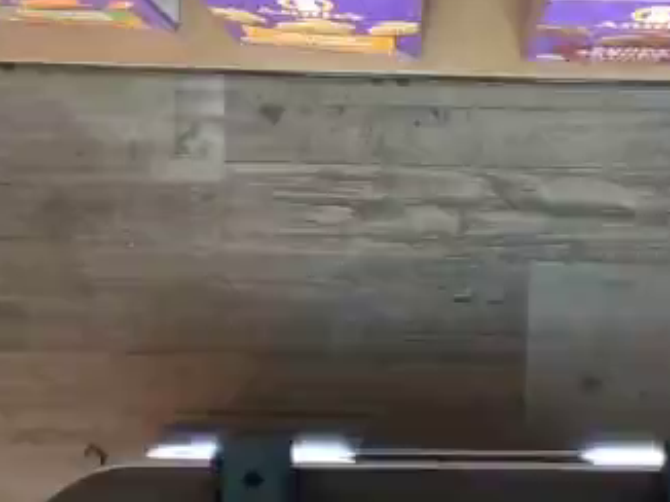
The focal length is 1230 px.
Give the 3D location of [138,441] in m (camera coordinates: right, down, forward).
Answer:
(-0.160, 0.156, 1.019)

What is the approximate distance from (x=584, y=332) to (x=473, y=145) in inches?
6.94

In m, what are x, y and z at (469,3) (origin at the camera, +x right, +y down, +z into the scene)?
(0.101, -0.186, 0.931)

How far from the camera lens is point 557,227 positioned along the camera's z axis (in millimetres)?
996

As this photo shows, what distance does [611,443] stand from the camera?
3.248 ft

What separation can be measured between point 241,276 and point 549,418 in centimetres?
27.6

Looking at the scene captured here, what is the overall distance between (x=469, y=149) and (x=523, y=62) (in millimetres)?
98

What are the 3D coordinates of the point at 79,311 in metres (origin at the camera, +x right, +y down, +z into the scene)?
(-0.209, 0.050, 1.024)

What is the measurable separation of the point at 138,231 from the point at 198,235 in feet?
0.160

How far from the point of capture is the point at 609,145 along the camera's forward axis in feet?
3.264

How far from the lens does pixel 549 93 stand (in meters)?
0.998

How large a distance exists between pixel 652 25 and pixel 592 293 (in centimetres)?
27.8

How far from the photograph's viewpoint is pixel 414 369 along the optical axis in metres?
1.002

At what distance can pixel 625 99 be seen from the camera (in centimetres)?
99.4

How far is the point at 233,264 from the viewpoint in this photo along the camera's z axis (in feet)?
3.329

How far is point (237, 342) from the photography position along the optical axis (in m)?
1.014

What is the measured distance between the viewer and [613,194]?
994mm
